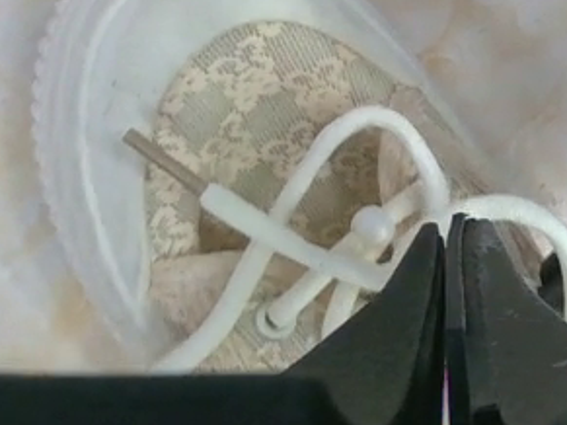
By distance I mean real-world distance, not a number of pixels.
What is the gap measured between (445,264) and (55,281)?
0.127 meters

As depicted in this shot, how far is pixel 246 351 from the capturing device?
0.192 meters

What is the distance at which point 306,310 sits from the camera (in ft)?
0.627

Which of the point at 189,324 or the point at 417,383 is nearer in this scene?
the point at 417,383

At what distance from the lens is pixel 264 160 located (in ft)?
0.664

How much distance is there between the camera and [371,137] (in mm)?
201

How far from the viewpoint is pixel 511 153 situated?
24.9cm

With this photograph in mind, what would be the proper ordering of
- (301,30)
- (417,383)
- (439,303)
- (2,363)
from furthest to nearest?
(2,363) → (301,30) → (439,303) → (417,383)

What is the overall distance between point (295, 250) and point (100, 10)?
65mm

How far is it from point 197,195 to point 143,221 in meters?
0.012

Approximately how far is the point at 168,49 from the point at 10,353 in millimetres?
95

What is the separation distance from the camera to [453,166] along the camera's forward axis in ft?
0.641

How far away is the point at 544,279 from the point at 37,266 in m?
0.128

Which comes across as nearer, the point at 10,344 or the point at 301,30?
the point at 301,30

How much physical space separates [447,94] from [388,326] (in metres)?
0.160

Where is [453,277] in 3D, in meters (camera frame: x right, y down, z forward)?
(0.026, 0.010, 0.129)

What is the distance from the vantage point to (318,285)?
187 millimetres

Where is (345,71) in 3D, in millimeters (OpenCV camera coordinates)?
(14, -32, 192)

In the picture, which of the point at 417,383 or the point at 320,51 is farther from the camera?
the point at 320,51

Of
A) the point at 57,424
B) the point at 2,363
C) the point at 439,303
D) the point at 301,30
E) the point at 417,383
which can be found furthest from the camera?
the point at 2,363

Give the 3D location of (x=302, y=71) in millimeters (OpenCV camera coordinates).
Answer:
(5, -32, 193)

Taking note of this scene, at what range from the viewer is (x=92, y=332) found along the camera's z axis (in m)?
0.234

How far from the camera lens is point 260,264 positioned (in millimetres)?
186
